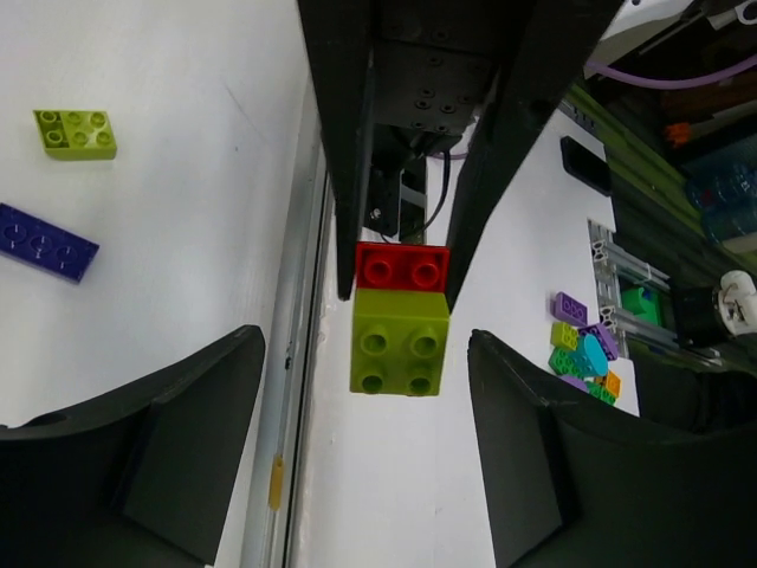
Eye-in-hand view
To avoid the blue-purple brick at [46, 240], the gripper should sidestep right.
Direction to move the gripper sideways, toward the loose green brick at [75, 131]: left.
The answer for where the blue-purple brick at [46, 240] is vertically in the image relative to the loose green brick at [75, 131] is down.
